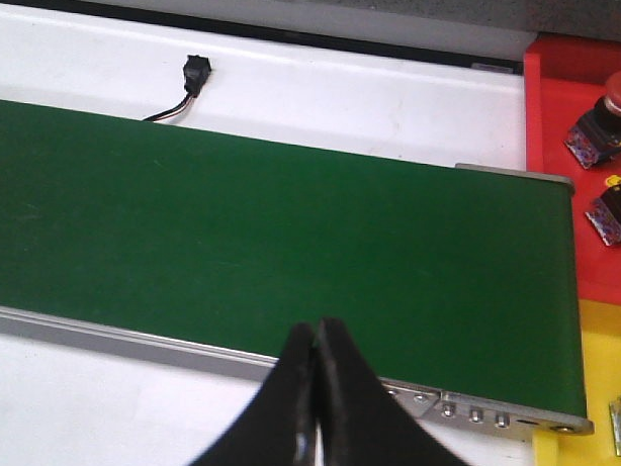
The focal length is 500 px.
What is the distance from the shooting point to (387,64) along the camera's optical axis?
480mm

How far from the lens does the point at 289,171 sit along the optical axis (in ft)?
1.095

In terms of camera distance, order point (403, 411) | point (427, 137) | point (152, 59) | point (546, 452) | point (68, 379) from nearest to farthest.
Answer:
point (403, 411) < point (546, 452) < point (68, 379) < point (427, 137) < point (152, 59)

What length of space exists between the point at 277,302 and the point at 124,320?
8.7 cm

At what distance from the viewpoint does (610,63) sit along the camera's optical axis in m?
0.438

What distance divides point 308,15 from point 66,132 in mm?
247

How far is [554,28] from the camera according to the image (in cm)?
41.2

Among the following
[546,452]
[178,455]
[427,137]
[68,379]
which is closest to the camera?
[546,452]

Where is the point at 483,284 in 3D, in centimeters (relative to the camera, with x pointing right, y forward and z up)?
(10.2, 29.6, -3.0)

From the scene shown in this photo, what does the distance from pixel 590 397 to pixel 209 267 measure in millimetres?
260

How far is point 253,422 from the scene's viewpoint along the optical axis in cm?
7.4

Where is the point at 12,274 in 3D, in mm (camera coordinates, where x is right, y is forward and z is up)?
(-177, 299, -24)

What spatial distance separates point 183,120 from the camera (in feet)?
1.466

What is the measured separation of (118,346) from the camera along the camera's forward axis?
0.313m

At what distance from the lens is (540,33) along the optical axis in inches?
16.93

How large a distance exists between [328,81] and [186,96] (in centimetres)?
13.2

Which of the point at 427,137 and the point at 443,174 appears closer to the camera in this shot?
the point at 443,174

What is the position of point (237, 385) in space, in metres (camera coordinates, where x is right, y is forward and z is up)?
(-0.049, 0.336, -0.102)

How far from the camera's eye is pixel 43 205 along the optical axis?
0.321 meters

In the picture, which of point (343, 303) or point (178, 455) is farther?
point (178, 455)

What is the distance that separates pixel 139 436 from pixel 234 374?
0.069m

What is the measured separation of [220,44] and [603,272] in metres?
0.393

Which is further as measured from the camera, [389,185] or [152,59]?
[152,59]
